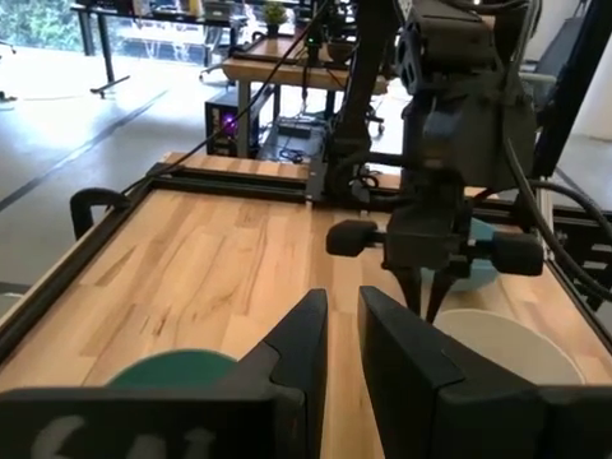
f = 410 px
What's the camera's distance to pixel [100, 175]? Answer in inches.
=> The estimated depth of pixel [100, 175] from the camera is 97.4 in.
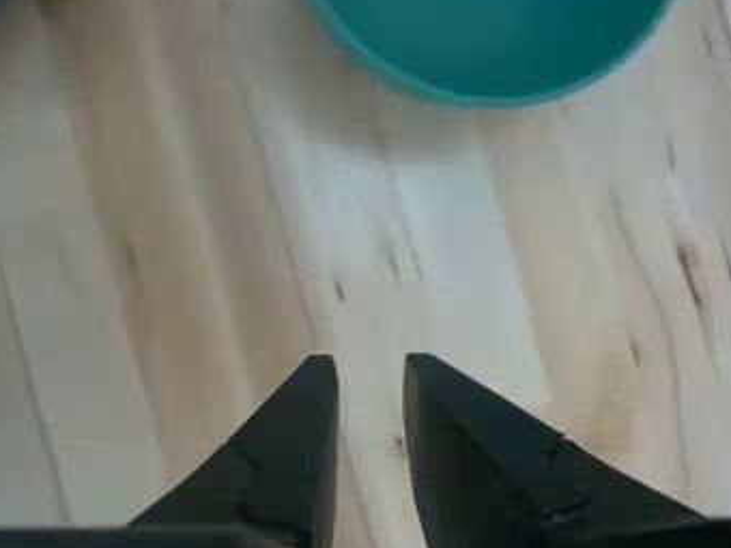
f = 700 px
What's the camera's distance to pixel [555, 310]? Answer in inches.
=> The estimated depth of pixel [555, 310] from the camera is 13.0 in.
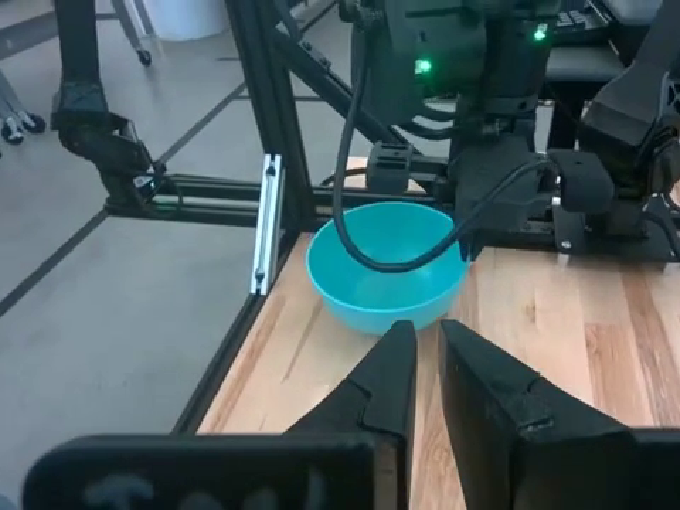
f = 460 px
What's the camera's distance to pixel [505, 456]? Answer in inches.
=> The estimated depth of pixel [505, 456] from the camera is 2.6 in.
